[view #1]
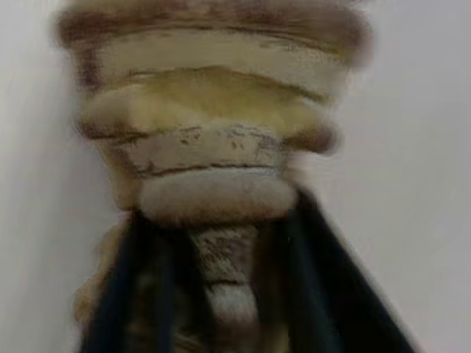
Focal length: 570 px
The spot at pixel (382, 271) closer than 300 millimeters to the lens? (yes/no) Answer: Yes
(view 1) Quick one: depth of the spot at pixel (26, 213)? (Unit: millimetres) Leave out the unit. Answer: 178
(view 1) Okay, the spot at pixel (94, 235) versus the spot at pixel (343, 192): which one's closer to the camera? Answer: spot at pixel (94, 235)
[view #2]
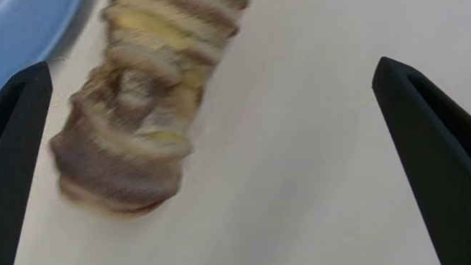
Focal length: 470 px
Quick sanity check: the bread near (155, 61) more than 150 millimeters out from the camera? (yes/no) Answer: Yes
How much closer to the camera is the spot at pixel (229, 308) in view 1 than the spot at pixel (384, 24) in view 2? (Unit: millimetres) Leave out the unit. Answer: 164
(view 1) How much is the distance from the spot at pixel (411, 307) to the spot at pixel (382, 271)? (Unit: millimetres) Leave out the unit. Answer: 22
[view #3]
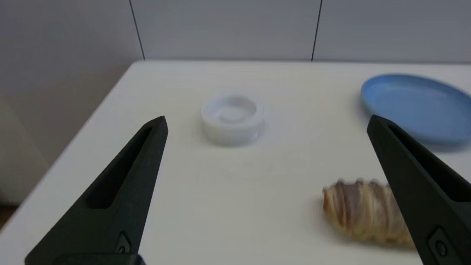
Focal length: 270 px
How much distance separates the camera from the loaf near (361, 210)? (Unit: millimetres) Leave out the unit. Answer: 267
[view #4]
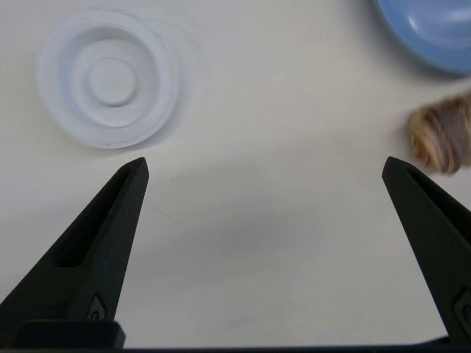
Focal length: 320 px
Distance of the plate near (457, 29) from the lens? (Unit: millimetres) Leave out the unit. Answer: 291
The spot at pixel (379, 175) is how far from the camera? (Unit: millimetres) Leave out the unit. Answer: 306
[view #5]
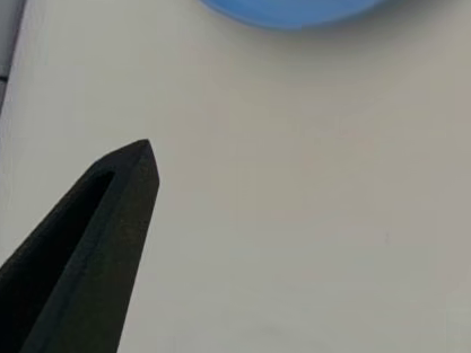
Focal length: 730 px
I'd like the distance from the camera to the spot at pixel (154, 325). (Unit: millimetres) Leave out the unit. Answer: 418
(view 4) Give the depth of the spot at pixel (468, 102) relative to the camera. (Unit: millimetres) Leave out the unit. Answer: 275
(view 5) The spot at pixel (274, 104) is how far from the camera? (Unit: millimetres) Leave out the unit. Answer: 386
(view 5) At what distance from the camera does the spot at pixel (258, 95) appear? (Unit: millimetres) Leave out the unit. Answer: 393
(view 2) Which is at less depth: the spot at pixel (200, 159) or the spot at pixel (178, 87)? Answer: spot at pixel (178, 87)
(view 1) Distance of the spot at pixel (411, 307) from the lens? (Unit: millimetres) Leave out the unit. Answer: 233
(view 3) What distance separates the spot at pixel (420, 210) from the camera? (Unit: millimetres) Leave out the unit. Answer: 81
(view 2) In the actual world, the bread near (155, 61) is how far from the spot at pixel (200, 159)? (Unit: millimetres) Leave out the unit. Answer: 76
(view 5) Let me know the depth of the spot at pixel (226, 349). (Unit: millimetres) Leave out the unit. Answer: 389
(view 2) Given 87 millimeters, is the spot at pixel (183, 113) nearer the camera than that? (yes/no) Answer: No
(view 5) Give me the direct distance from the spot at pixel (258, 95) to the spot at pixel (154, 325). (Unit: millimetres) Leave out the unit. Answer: 140
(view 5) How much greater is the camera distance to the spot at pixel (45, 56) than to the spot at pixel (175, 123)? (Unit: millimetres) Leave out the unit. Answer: 65
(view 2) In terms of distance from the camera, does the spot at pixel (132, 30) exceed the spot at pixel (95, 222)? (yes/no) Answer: No
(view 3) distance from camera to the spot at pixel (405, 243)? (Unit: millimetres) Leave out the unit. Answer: 273
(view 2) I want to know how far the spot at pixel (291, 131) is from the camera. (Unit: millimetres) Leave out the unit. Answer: 264
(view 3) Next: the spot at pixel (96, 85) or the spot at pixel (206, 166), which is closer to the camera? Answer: spot at pixel (206, 166)
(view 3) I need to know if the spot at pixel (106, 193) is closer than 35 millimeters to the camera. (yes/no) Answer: No
